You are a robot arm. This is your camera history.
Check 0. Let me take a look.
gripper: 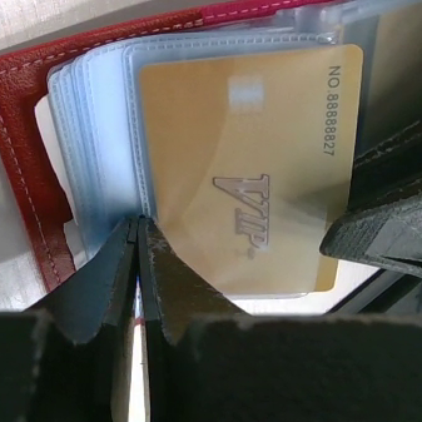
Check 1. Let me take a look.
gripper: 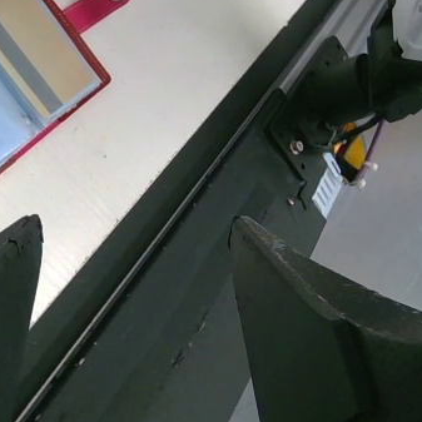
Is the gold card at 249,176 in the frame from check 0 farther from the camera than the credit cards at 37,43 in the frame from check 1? no
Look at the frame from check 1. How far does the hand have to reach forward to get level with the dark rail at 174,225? 12.6 cm
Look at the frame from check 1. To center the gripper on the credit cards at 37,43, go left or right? left
